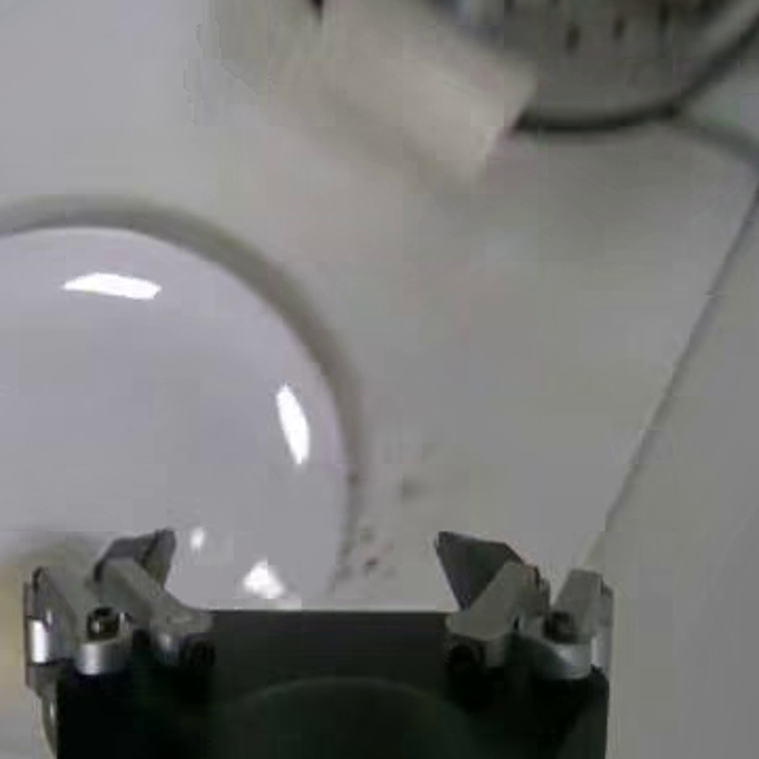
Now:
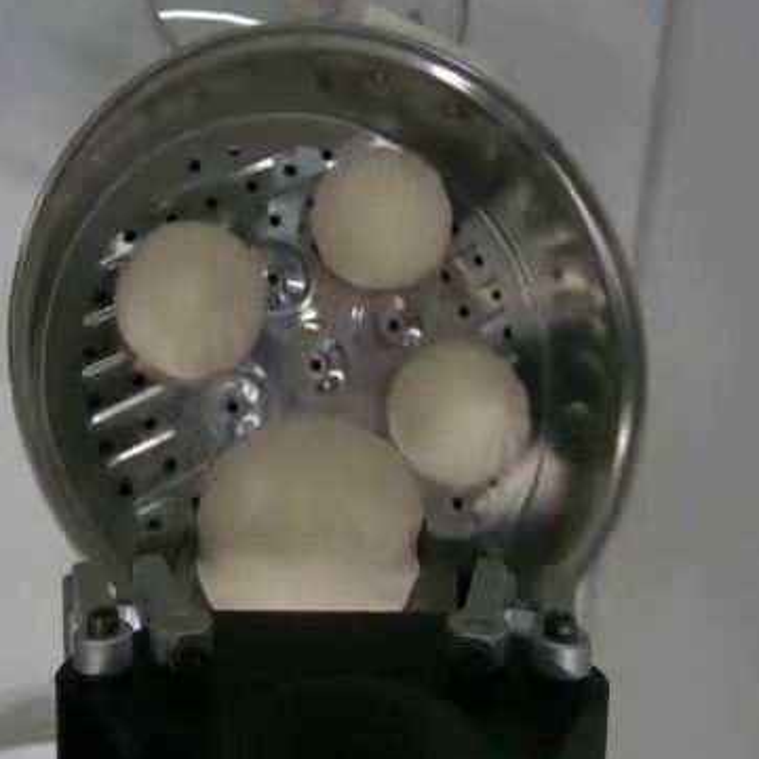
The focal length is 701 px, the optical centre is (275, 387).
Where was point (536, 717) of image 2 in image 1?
on the gripper
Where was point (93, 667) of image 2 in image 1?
on the gripper
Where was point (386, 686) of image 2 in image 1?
on the gripper
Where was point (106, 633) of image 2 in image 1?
on the gripper
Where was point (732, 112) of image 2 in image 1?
out of view
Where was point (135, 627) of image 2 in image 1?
on the gripper
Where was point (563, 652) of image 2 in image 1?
on the gripper
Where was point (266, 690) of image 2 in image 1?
on the gripper
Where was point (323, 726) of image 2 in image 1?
on the gripper
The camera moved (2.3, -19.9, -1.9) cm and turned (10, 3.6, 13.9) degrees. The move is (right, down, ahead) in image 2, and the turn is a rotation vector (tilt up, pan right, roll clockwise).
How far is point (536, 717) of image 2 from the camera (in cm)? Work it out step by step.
In image 1: it moves with the camera, so can't triangulate
Estimated depth ~ 13.3 cm
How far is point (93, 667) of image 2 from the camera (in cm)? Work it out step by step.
In image 1: it moves with the camera, so can't triangulate
Estimated depth ~ 14.3 cm
